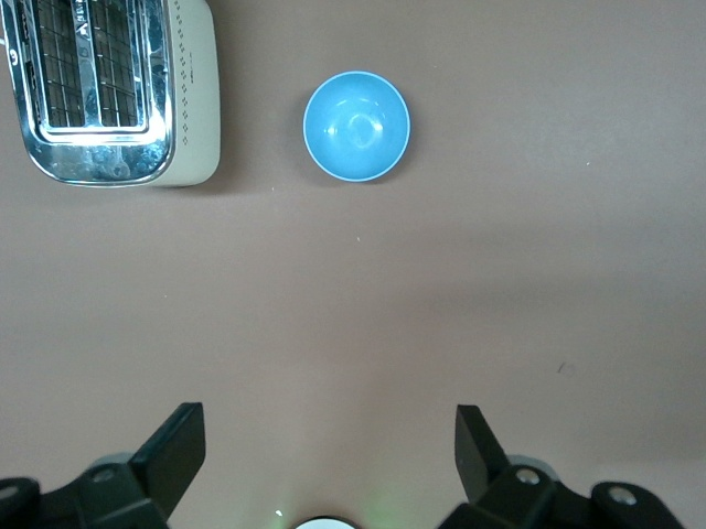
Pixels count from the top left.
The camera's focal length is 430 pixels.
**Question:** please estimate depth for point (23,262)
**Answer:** Approximately 0.619 m.

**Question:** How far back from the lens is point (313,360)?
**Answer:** 0.654 m from the camera.

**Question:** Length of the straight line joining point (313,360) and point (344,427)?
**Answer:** About 0.122 m apart.

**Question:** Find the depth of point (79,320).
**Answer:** Maybe 0.637 m.

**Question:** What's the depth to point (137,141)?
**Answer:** About 0.423 m from the camera.

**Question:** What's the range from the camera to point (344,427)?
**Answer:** Estimated at 0.676 m.

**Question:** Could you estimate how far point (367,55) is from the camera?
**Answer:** Its depth is about 0.573 m.

